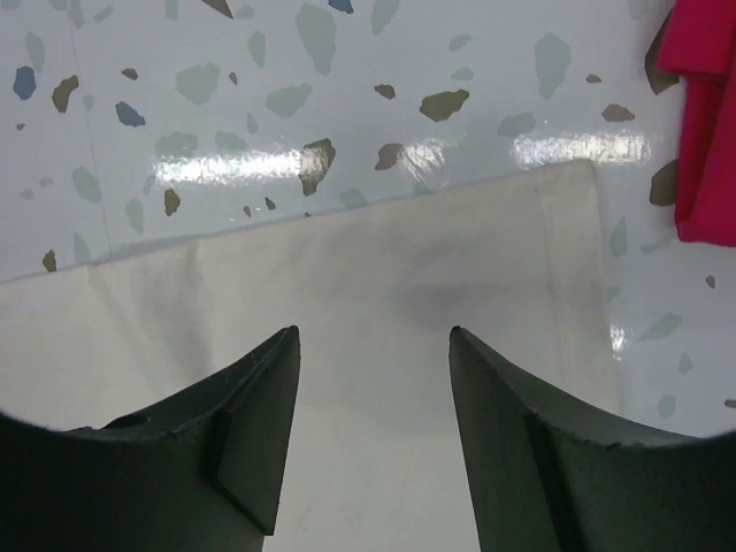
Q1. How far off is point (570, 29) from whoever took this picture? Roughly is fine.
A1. The camera is 0.16 metres from point (570, 29).

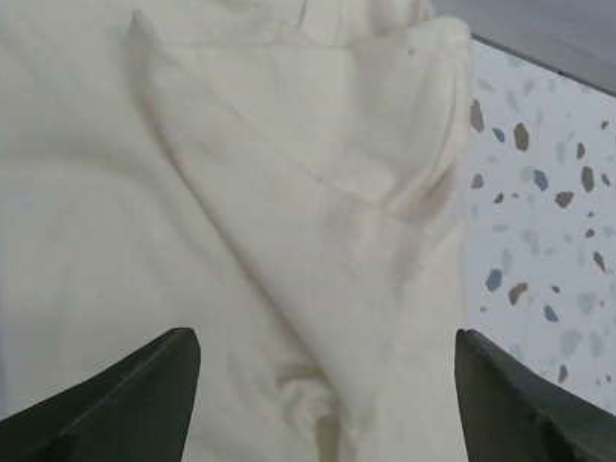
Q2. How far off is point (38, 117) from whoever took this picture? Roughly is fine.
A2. The camera is 0.26 metres from point (38, 117).

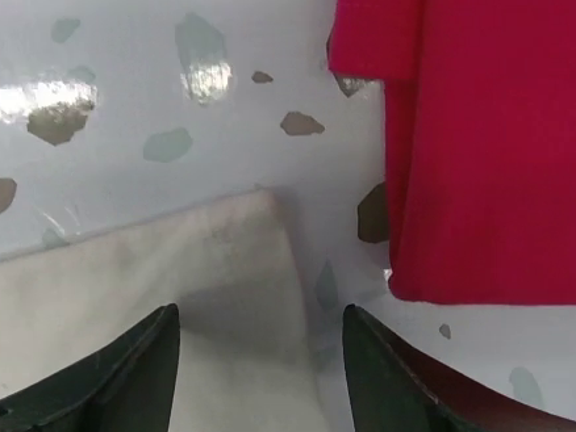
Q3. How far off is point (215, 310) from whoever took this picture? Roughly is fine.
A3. The camera is 0.15 metres from point (215, 310).

